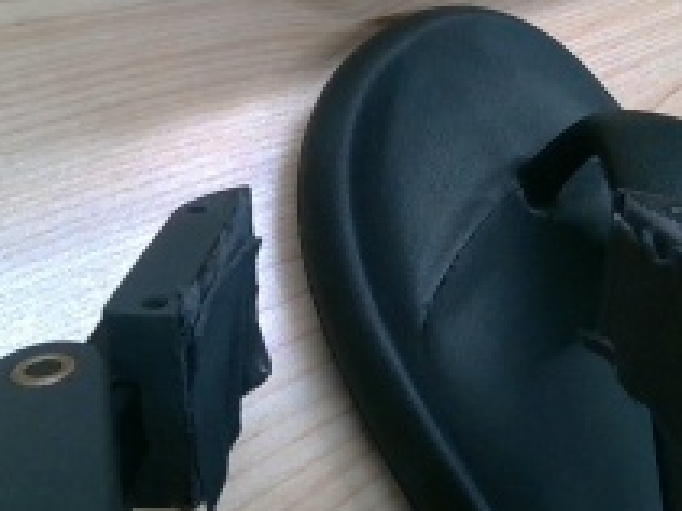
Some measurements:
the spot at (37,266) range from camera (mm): 152
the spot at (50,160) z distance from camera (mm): 161
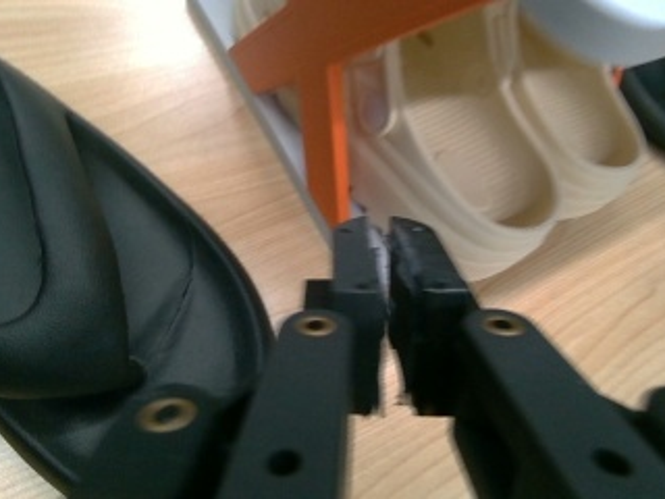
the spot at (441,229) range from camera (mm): 213
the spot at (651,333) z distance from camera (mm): 286
